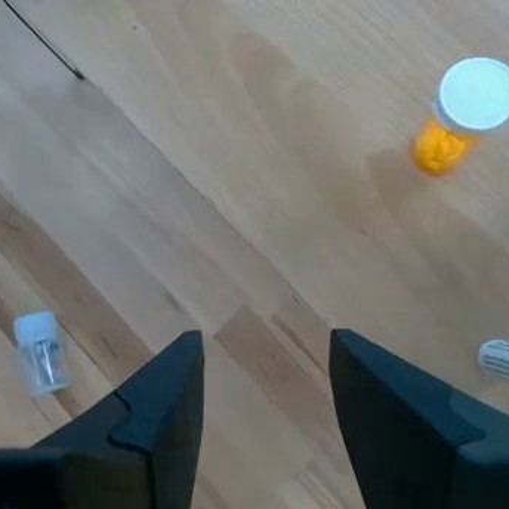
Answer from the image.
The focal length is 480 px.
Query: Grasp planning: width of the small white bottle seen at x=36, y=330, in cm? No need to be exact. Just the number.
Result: 3
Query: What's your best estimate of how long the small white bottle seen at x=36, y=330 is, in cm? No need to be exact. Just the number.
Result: 6
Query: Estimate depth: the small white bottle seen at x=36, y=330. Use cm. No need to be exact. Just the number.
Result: 38
